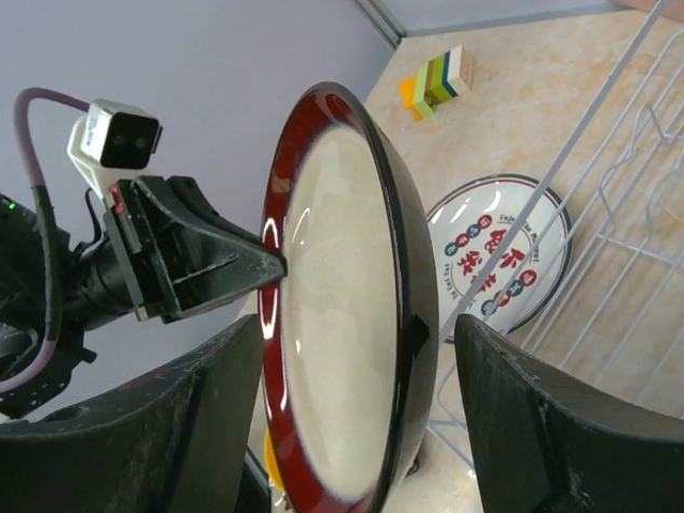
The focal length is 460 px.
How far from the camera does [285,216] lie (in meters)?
0.29

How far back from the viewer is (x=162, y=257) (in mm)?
313

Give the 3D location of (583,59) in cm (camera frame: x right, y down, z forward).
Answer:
(28.7, -23.5, 53.1)

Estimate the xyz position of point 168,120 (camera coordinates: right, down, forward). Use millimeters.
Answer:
(-263, -207, 720)

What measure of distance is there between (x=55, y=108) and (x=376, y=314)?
25.44 inches

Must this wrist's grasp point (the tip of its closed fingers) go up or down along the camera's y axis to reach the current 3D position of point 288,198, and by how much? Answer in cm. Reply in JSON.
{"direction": "up", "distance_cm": 5.6}

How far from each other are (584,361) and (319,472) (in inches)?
10.68

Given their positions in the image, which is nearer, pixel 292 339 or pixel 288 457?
pixel 288 457

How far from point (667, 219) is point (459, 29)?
505 millimetres

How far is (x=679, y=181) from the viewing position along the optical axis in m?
0.40

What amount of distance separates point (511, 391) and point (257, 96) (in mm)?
775

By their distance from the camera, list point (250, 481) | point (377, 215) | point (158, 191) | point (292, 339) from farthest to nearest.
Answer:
point (250, 481) > point (158, 191) > point (292, 339) > point (377, 215)

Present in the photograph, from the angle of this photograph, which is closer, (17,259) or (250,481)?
(17,259)

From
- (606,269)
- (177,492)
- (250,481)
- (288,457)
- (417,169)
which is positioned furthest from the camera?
(417,169)

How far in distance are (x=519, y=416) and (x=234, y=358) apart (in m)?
0.07

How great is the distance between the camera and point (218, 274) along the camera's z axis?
31.4cm

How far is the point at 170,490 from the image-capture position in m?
0.08

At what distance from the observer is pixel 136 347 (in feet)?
2.61

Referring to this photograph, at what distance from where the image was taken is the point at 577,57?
21.16 inches

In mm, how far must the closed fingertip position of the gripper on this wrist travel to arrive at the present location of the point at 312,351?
115

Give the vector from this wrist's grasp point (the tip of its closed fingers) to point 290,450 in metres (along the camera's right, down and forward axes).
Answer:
(-0.034, 0.084, 0.104)

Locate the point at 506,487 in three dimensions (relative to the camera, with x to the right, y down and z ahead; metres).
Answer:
(0.034, 0.049, 0.094)

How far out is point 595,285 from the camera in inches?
16.02

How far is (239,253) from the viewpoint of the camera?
1.001 feet

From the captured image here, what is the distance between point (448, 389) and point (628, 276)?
7.93 inches

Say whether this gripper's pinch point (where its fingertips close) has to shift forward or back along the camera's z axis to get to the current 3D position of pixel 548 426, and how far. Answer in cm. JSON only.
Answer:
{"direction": "back", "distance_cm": 7.7}
